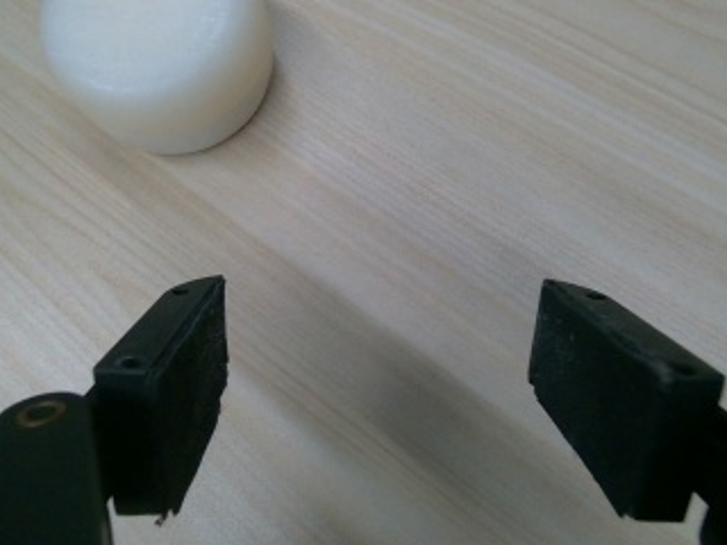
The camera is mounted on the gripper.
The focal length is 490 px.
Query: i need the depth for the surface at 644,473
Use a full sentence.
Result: The camera is separated from the surface at 644,473 by 73 mm.
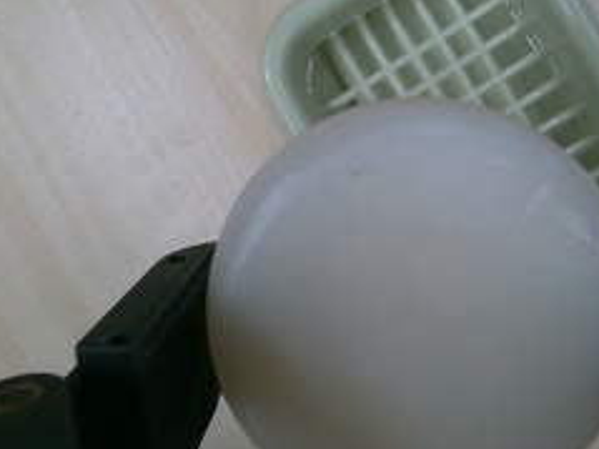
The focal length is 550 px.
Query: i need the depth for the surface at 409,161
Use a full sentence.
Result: The camera is separated from the surface at 409,161 by 71 mm.
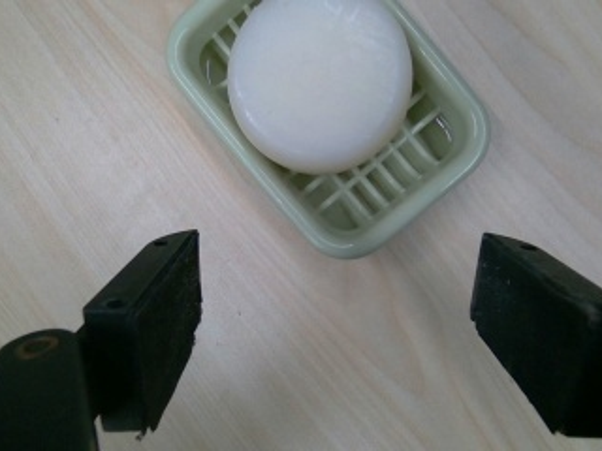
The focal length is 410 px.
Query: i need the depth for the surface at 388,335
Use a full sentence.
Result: The camera is separated from the surface at 388,335 by 192 mm.
